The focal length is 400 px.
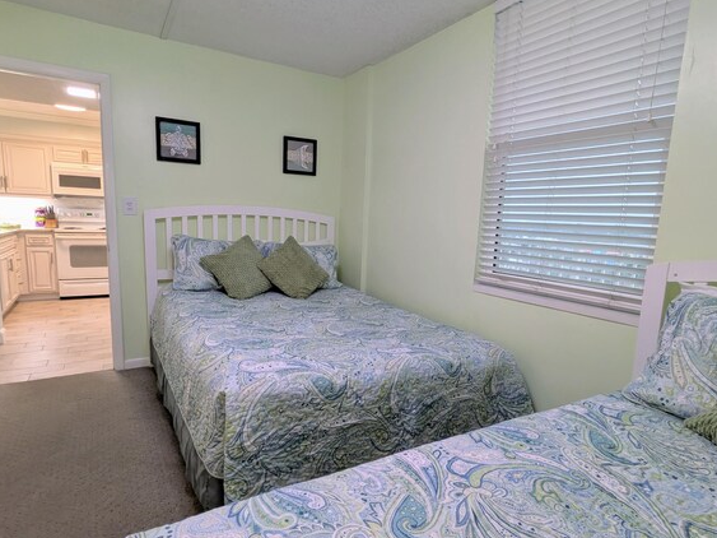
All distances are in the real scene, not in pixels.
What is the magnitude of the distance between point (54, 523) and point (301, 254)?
2023 mm

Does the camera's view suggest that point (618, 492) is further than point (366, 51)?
No

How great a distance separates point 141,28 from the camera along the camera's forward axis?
2672 mm

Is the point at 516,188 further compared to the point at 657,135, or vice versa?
the point at 516,188

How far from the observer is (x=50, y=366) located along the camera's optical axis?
2953 millimetres

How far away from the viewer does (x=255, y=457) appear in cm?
130

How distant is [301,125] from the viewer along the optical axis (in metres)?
3.41

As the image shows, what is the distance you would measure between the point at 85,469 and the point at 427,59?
2.98 metres

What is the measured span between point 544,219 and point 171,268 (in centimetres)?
253

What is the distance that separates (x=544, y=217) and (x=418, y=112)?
119 cm

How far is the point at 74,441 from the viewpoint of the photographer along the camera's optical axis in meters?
1.98

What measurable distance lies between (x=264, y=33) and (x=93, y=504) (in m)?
2.78

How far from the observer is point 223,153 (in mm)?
3126

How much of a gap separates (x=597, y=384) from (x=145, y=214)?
115 inches

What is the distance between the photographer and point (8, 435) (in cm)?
200

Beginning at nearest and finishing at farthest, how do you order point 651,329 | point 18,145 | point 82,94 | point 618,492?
point 618,492 < point 651,329 < point 82,94 < point 18,145

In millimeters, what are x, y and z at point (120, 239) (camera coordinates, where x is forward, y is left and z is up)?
(2815, 1709, 213)

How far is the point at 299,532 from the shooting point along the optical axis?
66cm

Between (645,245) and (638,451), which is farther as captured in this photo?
(645,245)

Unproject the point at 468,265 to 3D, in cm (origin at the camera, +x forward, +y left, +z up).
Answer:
(241, -65, 2)

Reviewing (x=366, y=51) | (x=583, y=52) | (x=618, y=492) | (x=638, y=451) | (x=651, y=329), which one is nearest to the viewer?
(x=618, y=492)

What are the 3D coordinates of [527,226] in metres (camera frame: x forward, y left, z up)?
(2.11, -0.87, 0.22)

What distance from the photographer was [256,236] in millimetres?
3298
